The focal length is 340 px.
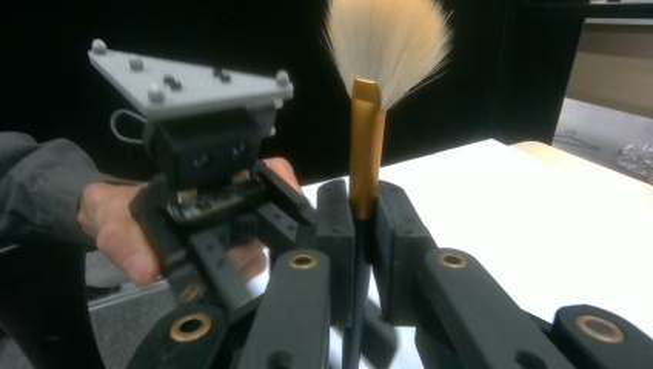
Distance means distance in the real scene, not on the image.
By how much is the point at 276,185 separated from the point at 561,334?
150mm

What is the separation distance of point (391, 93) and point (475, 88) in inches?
51.87

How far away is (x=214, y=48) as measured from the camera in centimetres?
78.2

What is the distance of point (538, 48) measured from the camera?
3.863 ft

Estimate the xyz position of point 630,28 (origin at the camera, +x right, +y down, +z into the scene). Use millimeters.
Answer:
(1232, -631, 1350)

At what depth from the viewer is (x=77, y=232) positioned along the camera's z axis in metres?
0.24

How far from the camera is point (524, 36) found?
3.905 ft

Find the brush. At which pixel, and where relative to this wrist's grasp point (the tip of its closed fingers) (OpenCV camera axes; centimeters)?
(367, 152), offset (0.2, -1.5, -2.3)

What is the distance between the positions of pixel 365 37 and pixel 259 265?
0.521 ft

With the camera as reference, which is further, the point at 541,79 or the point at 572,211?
the point at 541,79

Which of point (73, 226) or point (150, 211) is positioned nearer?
point (150, 211)

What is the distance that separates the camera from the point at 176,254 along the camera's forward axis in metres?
0.14

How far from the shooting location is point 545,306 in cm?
29.4

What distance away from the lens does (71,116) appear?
722mm

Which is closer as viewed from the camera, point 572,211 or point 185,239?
point 185,239

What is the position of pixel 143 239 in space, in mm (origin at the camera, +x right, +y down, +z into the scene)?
(-80, 24, 147)

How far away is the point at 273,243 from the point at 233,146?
0.05 m

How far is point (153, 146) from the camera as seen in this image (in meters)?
0.15
